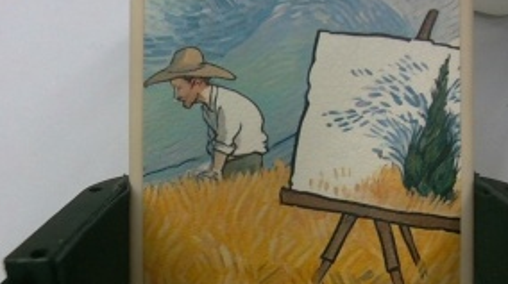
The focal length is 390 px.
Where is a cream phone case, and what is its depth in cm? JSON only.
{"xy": [303, 170], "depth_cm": 8.1}
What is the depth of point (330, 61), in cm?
8.1
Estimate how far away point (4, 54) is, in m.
0.288
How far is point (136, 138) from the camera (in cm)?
8.1
